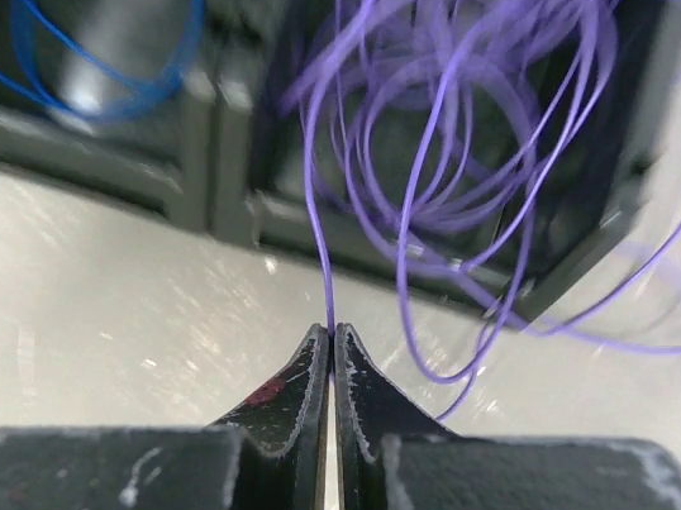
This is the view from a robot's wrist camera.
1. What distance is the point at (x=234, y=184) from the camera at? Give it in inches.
6.2 in
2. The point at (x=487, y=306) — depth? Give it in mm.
176 mm
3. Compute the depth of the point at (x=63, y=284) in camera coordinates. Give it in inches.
8.3 in
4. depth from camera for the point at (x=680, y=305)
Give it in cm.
22.3 cm
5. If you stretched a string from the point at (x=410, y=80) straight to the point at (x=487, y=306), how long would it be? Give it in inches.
4.1 in
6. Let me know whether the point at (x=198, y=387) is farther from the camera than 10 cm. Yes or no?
yes
